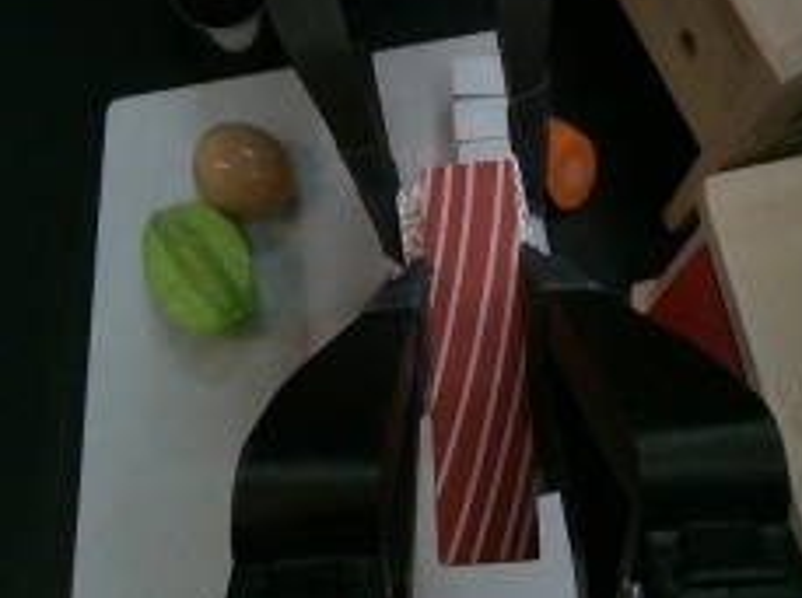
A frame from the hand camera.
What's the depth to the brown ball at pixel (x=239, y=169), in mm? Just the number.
315
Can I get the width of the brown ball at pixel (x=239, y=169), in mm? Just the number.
53
